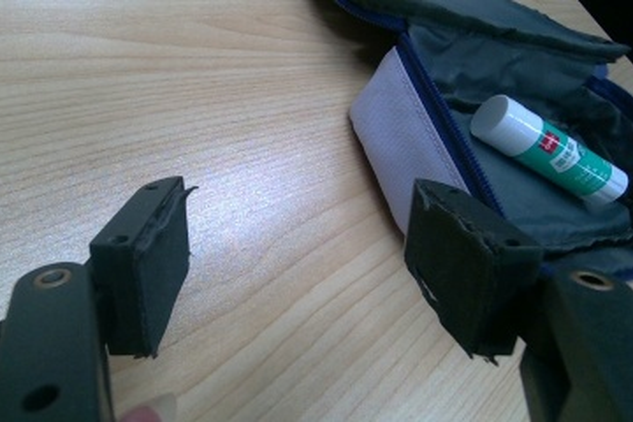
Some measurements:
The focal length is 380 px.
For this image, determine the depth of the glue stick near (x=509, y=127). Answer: Roughly 20.8 cm.
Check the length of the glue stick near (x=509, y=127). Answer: Roughly 10.2 cm.
